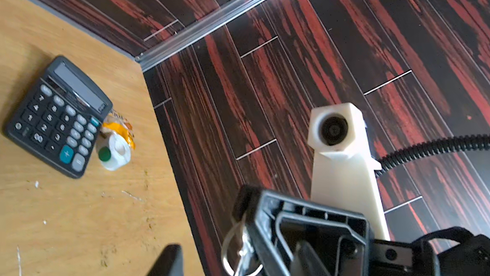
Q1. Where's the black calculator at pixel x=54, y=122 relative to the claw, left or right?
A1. left

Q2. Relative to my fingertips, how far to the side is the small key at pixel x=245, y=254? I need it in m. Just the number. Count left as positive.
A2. -0.005

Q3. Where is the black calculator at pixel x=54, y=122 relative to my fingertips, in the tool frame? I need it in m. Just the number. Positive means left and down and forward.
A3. [0.249, 0.119, 0.283]

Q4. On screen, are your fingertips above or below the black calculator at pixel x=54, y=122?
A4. below

